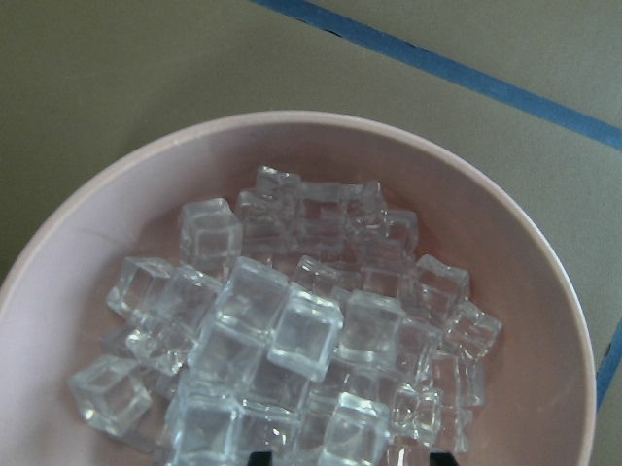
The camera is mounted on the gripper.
- the spot at column 251, row 134 depth (from camera): 14.1 cm
- measured depth of the spot at column 106, row 390: 17.5 cm
- depth at the spot at column 479, row 288: 19.3 cm
- farther of the spot at column 75, row 296 and the spot at column 444, row 424: the spot at column 444, row 424
